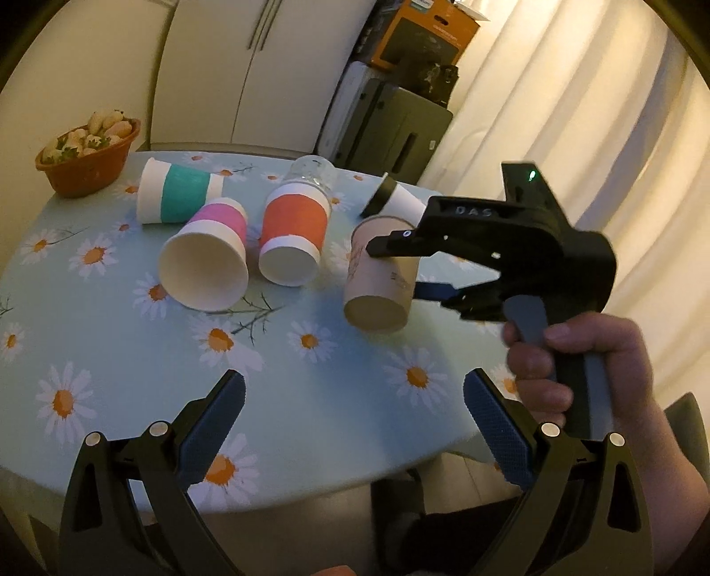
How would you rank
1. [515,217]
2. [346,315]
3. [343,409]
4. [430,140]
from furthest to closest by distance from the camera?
[430,140] > [346,315] > [343,409] > [515,217]

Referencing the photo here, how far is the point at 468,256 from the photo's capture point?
17.9 centimetres

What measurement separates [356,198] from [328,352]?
0.975 ft

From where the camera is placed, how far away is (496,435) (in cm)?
7.8

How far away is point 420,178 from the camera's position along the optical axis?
1.276 meters

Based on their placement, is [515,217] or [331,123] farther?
[331,123]

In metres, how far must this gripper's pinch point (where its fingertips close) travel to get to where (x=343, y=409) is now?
0.083

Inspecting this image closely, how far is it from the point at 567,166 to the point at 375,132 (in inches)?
31.79

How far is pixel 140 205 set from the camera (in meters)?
0.194

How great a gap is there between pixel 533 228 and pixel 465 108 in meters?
1.250

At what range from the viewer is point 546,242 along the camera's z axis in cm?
12.1

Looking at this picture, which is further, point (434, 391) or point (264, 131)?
point (264, 131)

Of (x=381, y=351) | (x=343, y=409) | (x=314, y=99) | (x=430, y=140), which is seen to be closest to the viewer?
(x=343, y=409)

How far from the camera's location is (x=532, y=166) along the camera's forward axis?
0.163m

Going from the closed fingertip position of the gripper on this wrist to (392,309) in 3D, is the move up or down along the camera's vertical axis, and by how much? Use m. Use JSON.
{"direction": "up", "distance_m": 0.025}

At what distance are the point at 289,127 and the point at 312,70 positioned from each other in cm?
37.2

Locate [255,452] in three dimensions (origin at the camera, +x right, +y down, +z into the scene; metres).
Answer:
(-0.066, 0.102, 0.149)

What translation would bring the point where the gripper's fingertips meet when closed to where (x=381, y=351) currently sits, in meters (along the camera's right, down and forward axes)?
(0.022, 0.015, 0.116)

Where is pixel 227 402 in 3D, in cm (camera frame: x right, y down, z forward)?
(-5.0, 4.1, 9.1)

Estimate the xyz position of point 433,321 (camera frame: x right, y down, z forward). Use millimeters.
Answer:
(85, 28, 300)

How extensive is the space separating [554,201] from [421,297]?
0.142 m

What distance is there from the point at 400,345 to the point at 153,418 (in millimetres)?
221

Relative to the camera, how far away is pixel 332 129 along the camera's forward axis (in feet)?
4.337

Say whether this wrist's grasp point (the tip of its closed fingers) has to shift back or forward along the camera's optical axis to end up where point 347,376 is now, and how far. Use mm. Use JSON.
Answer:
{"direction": "forward", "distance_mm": 86}

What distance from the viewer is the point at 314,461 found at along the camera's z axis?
160 millimetres

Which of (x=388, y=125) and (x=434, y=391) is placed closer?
(x=434, y=391)

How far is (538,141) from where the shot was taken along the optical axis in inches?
28.21
